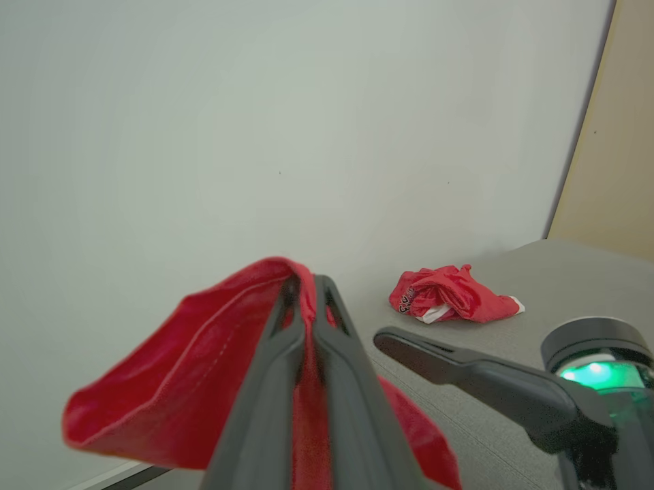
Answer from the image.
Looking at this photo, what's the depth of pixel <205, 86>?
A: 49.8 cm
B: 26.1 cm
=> A
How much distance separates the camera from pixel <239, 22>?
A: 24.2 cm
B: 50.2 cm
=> B
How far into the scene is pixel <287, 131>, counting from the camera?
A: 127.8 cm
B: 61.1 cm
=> B
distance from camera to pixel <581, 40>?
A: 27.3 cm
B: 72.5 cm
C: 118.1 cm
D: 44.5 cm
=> C
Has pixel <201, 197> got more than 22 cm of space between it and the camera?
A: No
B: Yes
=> B
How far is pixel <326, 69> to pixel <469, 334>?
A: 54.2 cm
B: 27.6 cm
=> A
